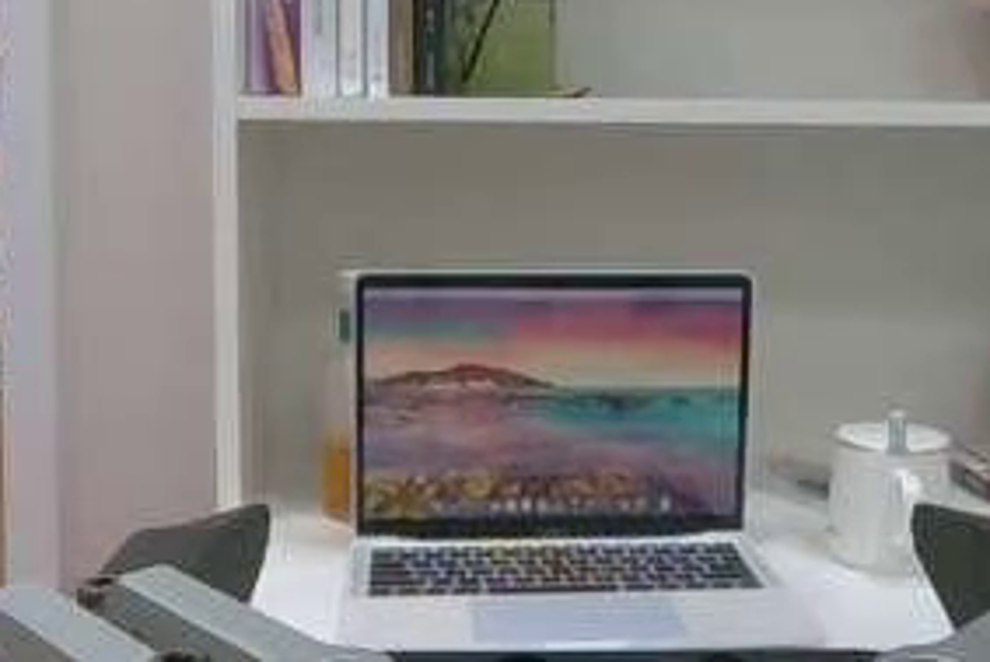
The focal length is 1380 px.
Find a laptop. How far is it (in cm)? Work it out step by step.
Location: (554, 422)
Edges: (355, 462), (743, 462)
Span in pixels = 743 - 355 = 388 px
True span ≈ 29.6 cm
Distance = focal length · true span / span in pixels = 1380 · 29.6 / 388 = 105.3 cm
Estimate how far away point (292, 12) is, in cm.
112.3
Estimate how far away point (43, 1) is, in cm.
129.2
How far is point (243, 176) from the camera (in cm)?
109.7
